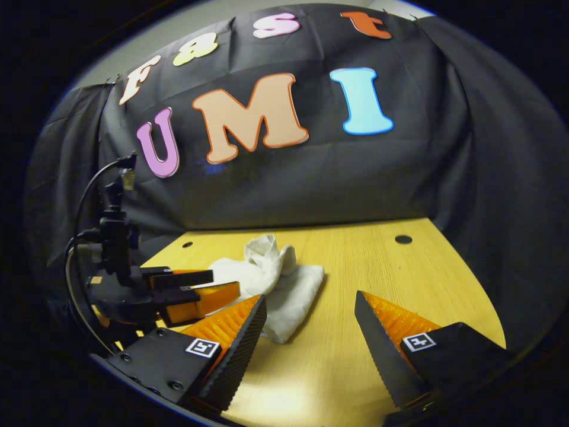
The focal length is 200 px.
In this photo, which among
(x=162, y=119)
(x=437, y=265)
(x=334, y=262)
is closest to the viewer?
(x=437, y=265)

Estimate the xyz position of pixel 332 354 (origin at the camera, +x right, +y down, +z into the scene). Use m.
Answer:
(0.068, 0.261, 0.221)

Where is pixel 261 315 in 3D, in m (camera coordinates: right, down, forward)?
(-0.020, 0.087, 0.125)

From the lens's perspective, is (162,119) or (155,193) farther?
(155,193)

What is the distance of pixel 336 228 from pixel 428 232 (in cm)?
32.2

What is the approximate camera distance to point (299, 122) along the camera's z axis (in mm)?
561

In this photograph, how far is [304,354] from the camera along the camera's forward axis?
0.235m

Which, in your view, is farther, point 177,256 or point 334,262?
point 177,256

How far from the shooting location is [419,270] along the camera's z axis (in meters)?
0.341

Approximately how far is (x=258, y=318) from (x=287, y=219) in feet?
1.995

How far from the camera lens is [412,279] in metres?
0.325

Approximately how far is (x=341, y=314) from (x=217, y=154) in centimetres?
68.4

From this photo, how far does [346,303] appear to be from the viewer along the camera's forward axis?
0.328 meters

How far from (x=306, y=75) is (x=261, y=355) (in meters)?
0.864

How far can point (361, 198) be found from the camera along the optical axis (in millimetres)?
600

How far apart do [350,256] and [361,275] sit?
0.298 ft

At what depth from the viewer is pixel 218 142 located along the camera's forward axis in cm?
62.9

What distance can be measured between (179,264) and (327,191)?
637 millimetres

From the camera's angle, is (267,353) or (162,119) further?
(162,119)

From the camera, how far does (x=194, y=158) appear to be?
2.260 feet

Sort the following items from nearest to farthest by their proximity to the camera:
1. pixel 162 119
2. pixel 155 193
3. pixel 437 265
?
pixel 437 265 → pixel 162 119 → pixel 155 193

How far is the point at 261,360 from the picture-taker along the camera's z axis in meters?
0.235

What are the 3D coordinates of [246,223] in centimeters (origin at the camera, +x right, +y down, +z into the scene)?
(-15.8, 4.8, 78.3)
